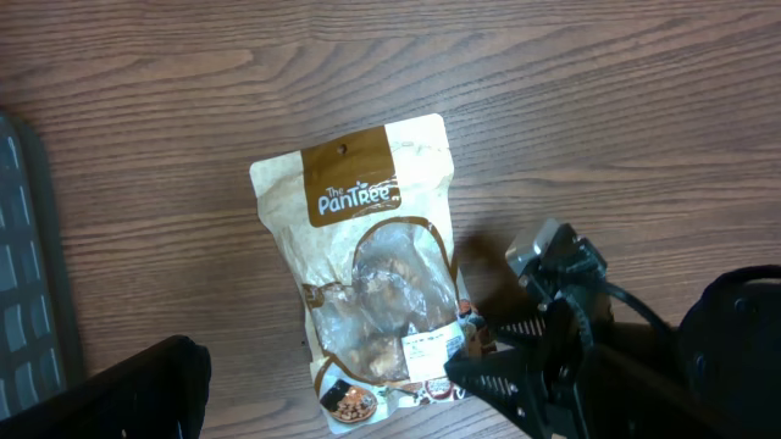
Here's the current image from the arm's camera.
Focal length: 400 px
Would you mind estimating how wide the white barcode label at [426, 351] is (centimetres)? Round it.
It measures about 5 centimetres.
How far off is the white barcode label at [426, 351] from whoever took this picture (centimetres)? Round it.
30 centimetres, roughly.
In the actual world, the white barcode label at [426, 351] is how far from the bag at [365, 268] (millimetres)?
Around 78 millimetres.
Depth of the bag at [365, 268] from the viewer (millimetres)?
300 millimetres from the camera.
